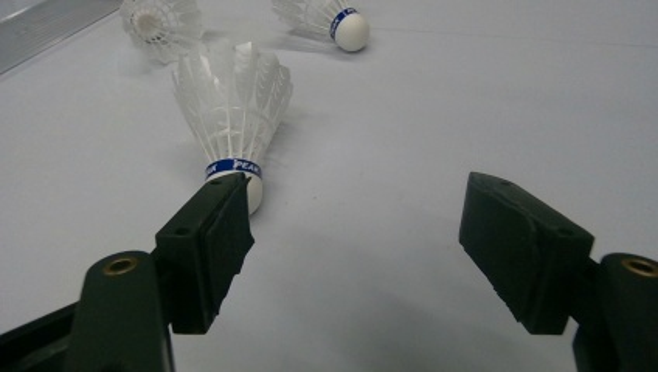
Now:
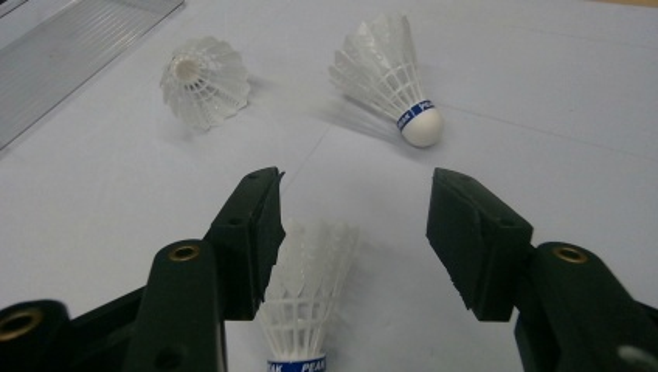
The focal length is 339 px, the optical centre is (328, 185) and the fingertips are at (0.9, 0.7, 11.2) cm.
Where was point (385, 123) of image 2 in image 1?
[323, 43]
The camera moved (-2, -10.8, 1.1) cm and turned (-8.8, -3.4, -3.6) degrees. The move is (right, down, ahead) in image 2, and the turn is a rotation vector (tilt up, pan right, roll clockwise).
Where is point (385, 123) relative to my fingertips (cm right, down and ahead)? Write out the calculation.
Same point in image 1: (323, 43)
Lens distortion: small
Without the rotation = (323, 43) rotated by (8.8, 3.4, 3.6) degrees = (355, -23)
Shift in y = -23 − 123 = -146 px
Pixels from centre = -23 − 185 = -208 px
Depth = (focal length × move down − pixels from centre × move ahead) / shift = (339 × (-10.8) − (-208) × 1.1) / (-146) = (-3661.2 − (-228.8)) / (-146) = -3432.4 / (-146) = 23.5 cm
Right of the camera = (x − centre x) × depth / focal length = (385 − 328) × 23.5 / 339 = 4.0 cm
Down from the camera = (y − centre y) × depth / focal length = (123 − 185) × 23.5 / 339 = -4.3 cm
From the fingertips = (right, down, depth) − fingertips = (4.0, -4.3, 23.5) − (0.9, 0.7, 11.2) = (3.1, -5.0, 12.3) cm
Between the fingers? no
